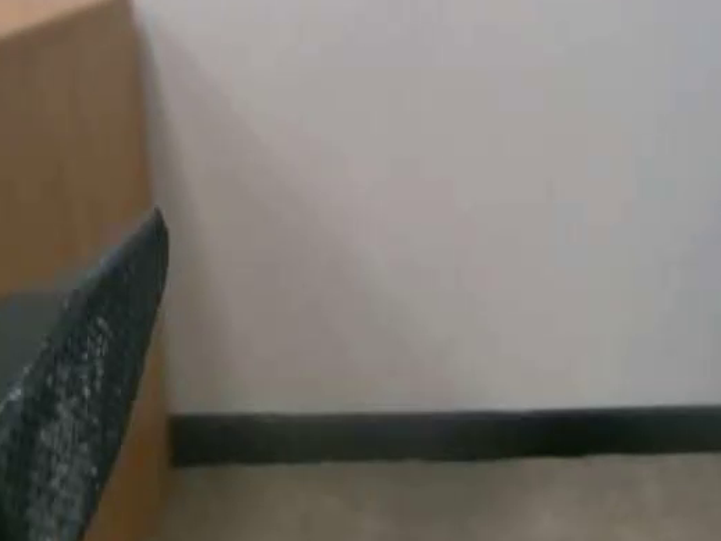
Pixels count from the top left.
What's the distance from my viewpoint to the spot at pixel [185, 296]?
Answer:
Around 82.6 cm
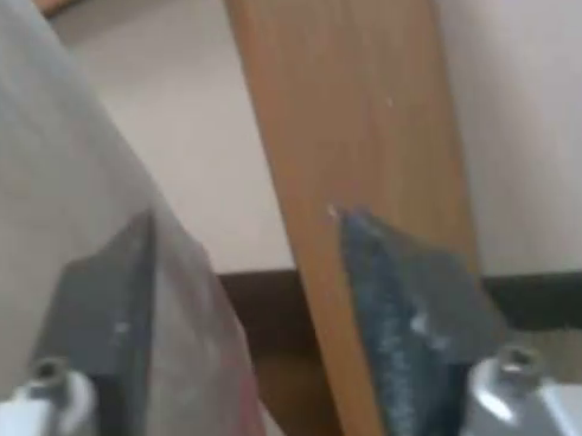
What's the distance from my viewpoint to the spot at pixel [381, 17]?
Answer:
Around 46.1 cm
